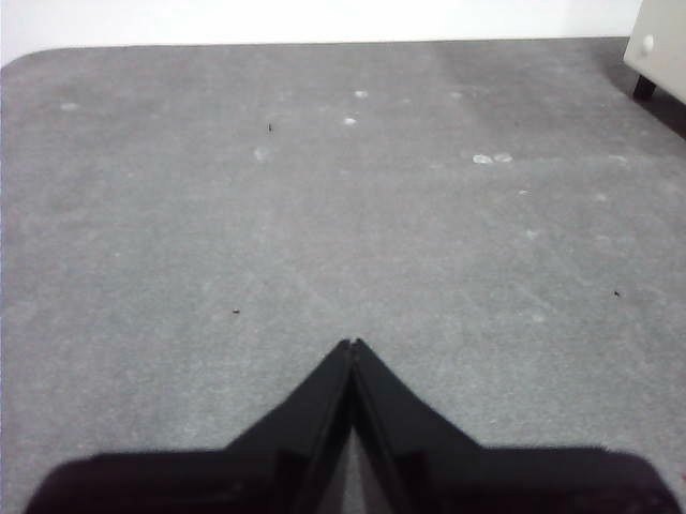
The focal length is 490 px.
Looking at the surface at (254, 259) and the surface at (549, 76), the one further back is the surface at (549, 76).
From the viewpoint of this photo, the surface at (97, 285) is 293 mm away.
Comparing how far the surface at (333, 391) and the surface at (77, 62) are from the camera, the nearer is the surface at (333, 391).
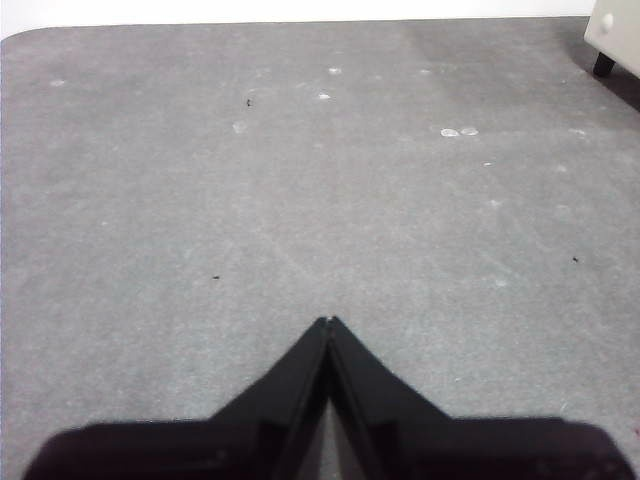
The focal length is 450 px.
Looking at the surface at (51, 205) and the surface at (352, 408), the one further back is the surface at (51, 205).
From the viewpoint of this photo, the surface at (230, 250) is 290 mm away.
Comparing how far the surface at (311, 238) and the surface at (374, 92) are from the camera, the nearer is the surface at (311, 238).
